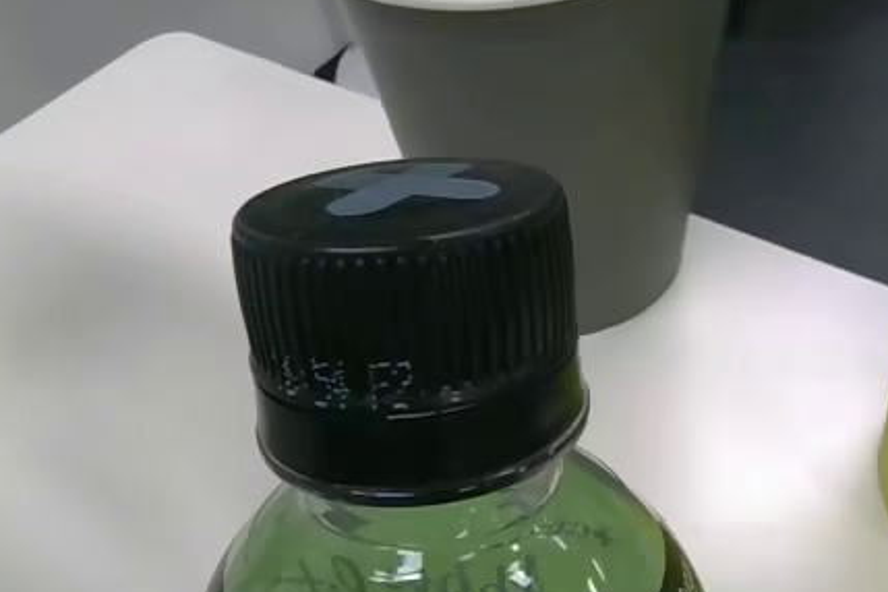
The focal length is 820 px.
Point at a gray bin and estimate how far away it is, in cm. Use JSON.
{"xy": [555, 19], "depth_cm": 31.8}
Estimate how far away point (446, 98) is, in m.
0.37
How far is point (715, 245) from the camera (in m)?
0.53
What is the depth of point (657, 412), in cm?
46.1
